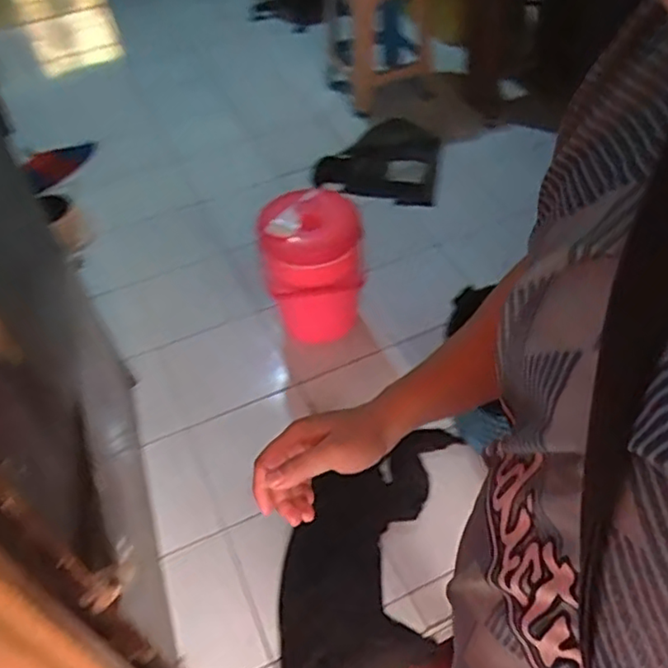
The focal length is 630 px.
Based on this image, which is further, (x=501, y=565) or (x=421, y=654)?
(x=421, y=654)

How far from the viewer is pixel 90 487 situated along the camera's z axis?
944mm

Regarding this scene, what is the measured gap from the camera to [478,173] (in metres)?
2.200

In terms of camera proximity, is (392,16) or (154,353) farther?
(392,16)

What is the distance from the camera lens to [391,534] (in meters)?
1.317

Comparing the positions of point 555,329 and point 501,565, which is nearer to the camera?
point 555,329

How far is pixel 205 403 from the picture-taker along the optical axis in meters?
1.691

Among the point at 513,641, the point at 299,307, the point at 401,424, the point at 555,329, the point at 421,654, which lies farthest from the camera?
the point at 299,307

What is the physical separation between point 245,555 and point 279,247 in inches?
27.42

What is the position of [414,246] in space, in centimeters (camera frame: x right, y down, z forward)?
(26.9, -29.1, 210.3)

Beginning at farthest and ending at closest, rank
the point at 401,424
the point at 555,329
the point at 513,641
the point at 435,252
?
1. the point at 435,252
2. the point at 401,424
3. the point at 513,641
4. the point at 555,329

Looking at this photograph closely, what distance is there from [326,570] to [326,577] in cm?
1.5

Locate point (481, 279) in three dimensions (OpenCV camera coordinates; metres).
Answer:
(0.476, -0.177, 2.036)

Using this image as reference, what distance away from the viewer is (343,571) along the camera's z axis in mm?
1287

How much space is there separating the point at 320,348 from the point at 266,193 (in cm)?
137.9

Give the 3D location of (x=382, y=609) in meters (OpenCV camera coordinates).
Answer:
(0.098, 0.561, 1.280)

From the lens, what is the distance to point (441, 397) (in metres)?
0.542

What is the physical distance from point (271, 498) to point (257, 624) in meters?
0.907

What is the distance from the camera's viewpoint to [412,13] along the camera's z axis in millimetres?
2412

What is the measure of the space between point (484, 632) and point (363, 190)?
1.937 meters

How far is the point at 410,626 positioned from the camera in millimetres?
1271

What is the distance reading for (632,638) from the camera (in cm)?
19.0

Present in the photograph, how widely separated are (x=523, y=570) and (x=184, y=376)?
1.496m
